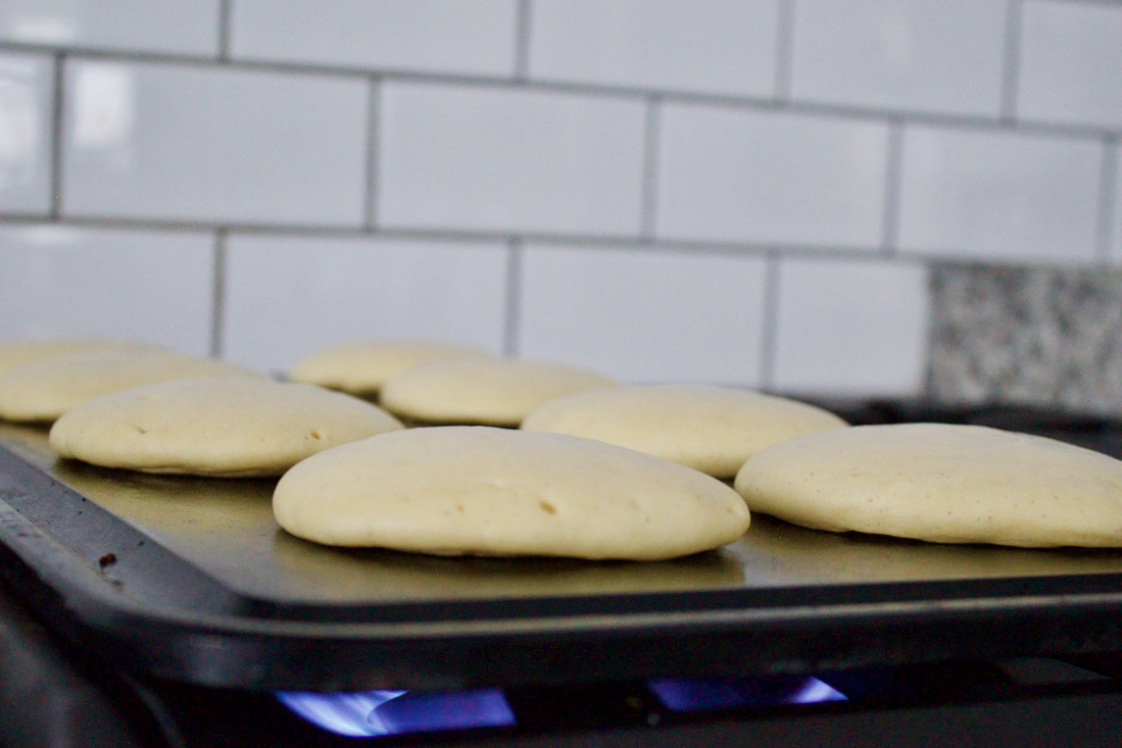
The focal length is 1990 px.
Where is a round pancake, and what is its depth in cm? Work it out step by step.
Pixel: (507, 498)
Edges: (276, 487), (747, 510)
Apparent span = √((747 − 276)² + (510 − 487)²) = 472 px
True span ≈ 11.5 cm
Distance from the camera = focal length × true span / apparent span = 1990 × 11.5 / 472 = 48.5 cm
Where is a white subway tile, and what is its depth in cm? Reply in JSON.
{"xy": [42, 286], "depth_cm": 88.0}
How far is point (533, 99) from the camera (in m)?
0.953
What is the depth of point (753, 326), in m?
1.009
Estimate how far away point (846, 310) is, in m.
1.027
